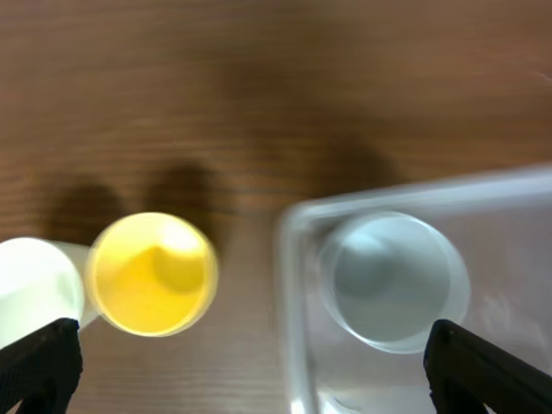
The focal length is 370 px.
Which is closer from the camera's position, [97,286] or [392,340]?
[97,286]

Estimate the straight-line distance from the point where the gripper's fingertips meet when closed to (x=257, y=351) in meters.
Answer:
0.221

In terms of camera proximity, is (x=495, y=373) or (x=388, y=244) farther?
(x=388, y=244)

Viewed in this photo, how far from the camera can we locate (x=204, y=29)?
1.043ft

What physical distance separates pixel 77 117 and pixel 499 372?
0.342 metres

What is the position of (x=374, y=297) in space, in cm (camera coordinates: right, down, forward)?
(7.7, 7.1, 30.1)

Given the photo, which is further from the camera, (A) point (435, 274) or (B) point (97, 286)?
(A) point (435, 274)

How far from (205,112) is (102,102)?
9.2 centimetres

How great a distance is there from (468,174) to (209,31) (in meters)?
0.245

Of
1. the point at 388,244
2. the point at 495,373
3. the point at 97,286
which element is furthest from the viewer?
the point at 388,244

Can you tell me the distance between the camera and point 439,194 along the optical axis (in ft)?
1.008

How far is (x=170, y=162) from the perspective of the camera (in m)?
0.311

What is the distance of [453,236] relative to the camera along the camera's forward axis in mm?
304

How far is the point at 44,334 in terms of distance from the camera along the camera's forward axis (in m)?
0.078

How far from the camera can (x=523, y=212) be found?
306 mm

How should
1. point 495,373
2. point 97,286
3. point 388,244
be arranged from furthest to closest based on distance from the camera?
point 388,244
point 97,286
point 495,373

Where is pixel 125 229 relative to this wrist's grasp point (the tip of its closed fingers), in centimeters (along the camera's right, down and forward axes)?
(-8.8, -1.9, 13.9)

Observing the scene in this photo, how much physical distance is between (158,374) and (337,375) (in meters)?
0.145

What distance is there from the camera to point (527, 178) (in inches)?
12.11

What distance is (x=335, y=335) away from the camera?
300mm

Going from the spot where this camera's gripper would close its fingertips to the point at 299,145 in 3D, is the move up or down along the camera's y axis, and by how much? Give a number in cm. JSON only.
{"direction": "up", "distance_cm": 8.5}

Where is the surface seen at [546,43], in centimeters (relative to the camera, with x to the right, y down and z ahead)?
(21.7, -13.2, 31.6)

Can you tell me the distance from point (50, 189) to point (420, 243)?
11.96 inches

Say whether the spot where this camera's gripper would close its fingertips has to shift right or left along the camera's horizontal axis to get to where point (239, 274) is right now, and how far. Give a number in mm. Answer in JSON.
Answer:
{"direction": "left", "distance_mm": 22}

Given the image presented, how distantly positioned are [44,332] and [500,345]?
32.4 cm

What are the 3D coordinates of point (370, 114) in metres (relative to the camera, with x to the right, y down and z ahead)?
(0.077, -0.076, 0.312)

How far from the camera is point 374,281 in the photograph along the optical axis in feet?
0.991
